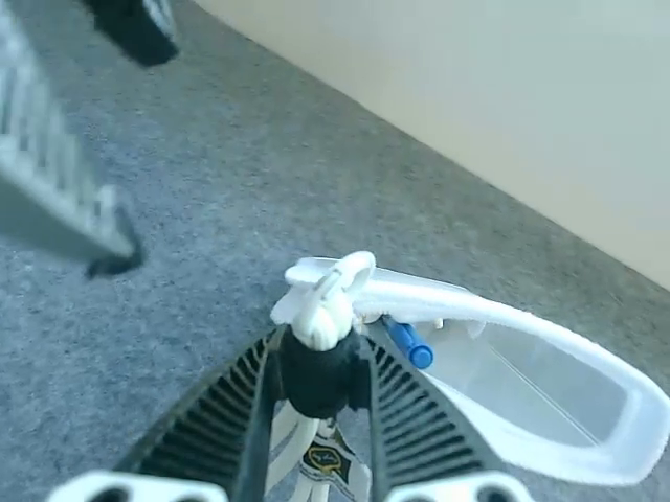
Question: Is distance camera to the spot at pixel <593, 161> smaller than 600 millimetres?
Answer: yes

Question: How much distance separates the camera from the spot at pixel <230, 120>? A rough figure will do. Tell me briefly.
Answer: Roughly 469 millimetres.

Question: The spot at pixel <609, 199> is how far from the camera? A rough figure will do. Tell me briefly.
Answer: 441 millimetres, roughly.

Question: Depth estimate for the spot at pixel <577, 32>, please. A rough figure will do. Tell me briefly.
Answer: Somewhere near 390 millimetres.

Question: Range to the spot at pixel <182, 365>? A rough figure will do. Tell me briefly.
Answer: Maybe 270 millimetres.

